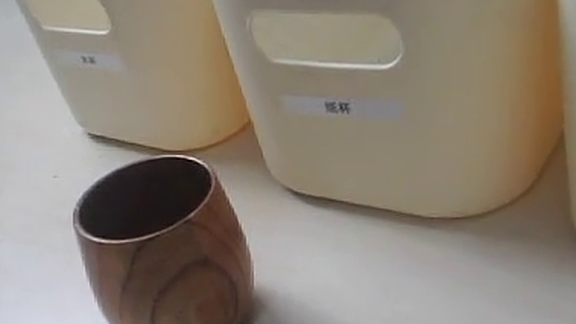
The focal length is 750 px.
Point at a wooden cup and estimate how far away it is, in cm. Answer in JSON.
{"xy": [183, 306], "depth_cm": 31.8}
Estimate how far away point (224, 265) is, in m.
0.32
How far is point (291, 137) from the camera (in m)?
0.40
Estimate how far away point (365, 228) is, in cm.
39.6
